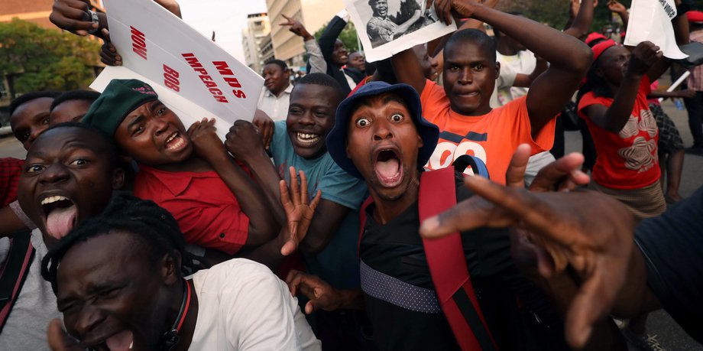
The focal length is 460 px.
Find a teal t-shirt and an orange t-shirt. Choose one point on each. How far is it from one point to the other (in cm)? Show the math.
Teal t-shirt: at (333, 191), depth ≈ 151.9 cm
Orange t-shirt: at (481, 132), depth ≈ 169.2 cm
Gap across the image ≈ 57.8 cm
Depth gap = 169.2 - 151.9 = 17.3 cm
Distance = √(gap across the image² + depth gap²) = √(57.8² + 17.3²) = 60.3 cm
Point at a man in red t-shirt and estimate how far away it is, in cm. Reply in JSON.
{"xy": [185, 170], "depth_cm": 156.6}
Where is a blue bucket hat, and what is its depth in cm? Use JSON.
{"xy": [373, 91], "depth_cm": 131.3}
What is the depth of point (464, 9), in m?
1.62
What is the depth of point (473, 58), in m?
1.79
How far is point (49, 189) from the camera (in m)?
1.32
